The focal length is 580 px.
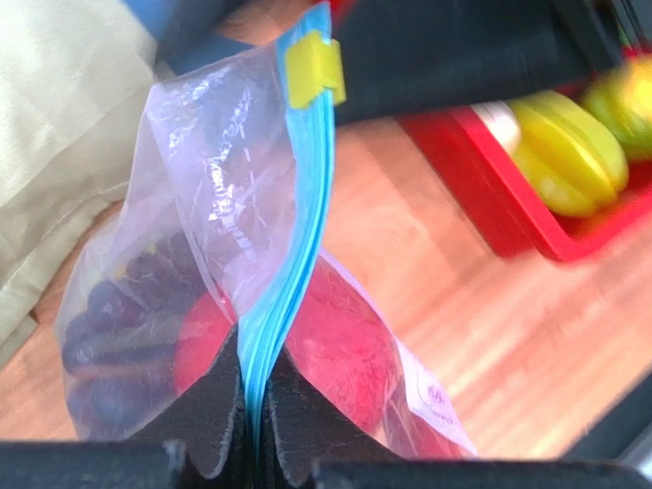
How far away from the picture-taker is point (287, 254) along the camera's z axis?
11.9 cm

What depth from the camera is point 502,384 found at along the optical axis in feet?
1.263

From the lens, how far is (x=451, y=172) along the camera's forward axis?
393 mm

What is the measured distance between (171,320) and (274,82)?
0.081 meters

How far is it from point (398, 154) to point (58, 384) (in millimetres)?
268

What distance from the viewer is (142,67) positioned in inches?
11.19

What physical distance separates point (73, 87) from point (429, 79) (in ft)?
0.629

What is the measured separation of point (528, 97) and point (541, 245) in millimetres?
207

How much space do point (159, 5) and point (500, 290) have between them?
0.278 metres

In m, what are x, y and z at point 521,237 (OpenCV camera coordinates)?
(0.117, -0.004, 0.365)

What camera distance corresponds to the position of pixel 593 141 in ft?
1.237

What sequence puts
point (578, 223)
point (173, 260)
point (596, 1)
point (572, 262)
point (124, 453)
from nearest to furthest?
1. point (124, 453)
2. point (596, 1)
3. point (173, 260)
4. point (572, 262)
5. point (578, 223)

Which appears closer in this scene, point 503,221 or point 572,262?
point 572,262

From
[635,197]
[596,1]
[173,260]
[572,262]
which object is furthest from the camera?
[635,197]

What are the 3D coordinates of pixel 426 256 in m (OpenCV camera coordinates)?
(0.066, 0.008, 0.396)

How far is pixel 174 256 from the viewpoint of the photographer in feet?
0.548

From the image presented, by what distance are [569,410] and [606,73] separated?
31.0cm

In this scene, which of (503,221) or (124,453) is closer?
(124,453)

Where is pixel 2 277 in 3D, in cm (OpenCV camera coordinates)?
(-16.7, 1.7, 27.9)

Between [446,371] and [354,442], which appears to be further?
[446,371]

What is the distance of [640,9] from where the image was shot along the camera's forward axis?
0.124 metres

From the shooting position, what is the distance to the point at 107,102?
27.5cm

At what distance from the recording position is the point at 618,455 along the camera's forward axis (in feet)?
1.316
